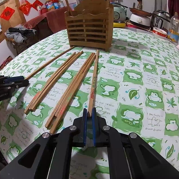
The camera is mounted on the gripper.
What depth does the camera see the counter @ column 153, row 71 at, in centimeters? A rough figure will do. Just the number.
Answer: 17
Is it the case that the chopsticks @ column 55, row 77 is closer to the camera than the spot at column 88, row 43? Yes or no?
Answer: yes
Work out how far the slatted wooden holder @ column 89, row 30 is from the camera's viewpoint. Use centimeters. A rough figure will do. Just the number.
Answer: 22
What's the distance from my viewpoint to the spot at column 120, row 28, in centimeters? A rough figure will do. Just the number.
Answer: 46
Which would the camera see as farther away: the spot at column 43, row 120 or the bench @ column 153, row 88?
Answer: bench @ column 153, row 88
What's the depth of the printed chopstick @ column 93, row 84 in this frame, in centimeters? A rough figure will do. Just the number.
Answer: 16
